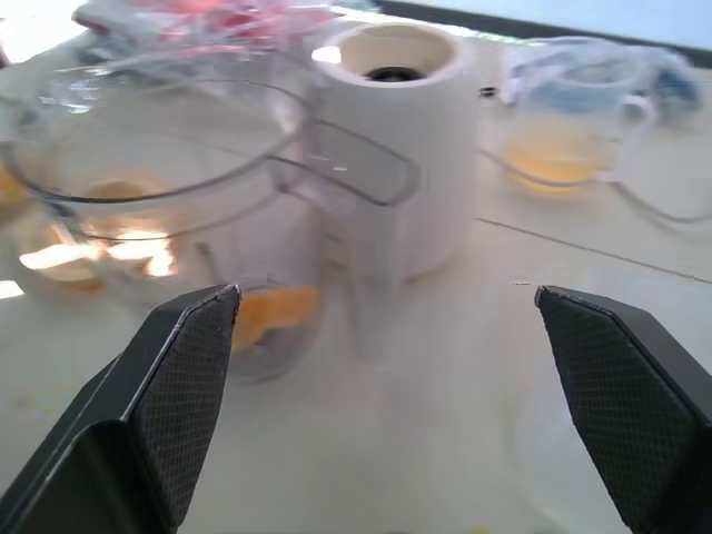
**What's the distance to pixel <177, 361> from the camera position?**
0.068 m

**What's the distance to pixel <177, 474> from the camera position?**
0.066 m

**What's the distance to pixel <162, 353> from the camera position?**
0.066 m

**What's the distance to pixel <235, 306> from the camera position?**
0.102 m

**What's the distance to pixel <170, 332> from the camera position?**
0.070 m

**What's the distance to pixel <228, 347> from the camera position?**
0.094 m

